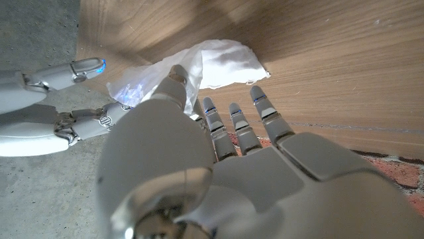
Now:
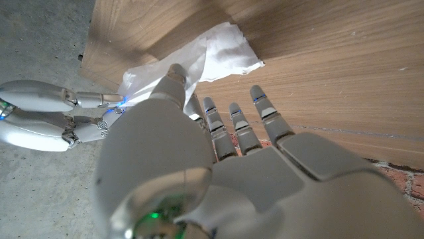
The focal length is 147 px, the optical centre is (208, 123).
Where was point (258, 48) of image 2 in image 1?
[262, 46]
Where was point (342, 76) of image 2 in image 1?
[358, 70]
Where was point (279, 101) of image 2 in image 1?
[284, 100]
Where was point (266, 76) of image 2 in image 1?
[271, 75]
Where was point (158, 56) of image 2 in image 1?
[152, 59]
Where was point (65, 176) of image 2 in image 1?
[65, 186]
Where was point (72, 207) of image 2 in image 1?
[74, 217]
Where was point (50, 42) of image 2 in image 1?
[42, 50]
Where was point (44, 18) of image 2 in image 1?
[35, 25]
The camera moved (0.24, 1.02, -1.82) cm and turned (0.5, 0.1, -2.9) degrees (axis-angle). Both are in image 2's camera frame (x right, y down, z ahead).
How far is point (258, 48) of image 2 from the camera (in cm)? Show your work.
In image 1: (262, 46)
Lens distortion: small, but non-square pixels can throw off triangulation
Depth ≈ 18.6 cm
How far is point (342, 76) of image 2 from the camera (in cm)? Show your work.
In image 1: (358, 70)
Lens distortion: small, but non-square pixels can throw off triangulation
Depth ≈ 18.4 cm
